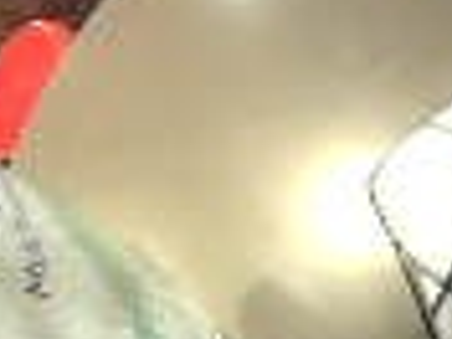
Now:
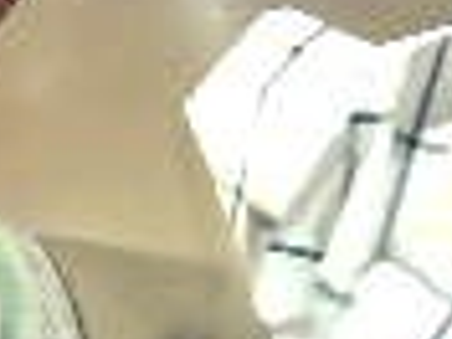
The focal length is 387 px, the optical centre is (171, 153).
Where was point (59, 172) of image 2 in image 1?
[206, 218]
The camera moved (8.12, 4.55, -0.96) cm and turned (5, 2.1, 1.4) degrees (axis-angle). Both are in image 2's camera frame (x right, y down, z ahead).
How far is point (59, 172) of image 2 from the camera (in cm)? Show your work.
Match in image 1: (206, 218)
Lens distortion: small
With the camera's turn undone = (206, 218) rotated by (-5, -2.1, -1.4) degrees = (194, 252)
Disparity in x = 194 − 59 = 135 px
Pixels from centre = 194 − 171 = 23 px
Depth = (focal length × move right − pixels from centre × move ahead) ÷ disparity = (387 × 8.12 − 23 × (-0.96)) ÷ 135 = (3142.44 − (-22.08)) ÷ 135 = 3164.52 ÷ 135 = 23.4 cm
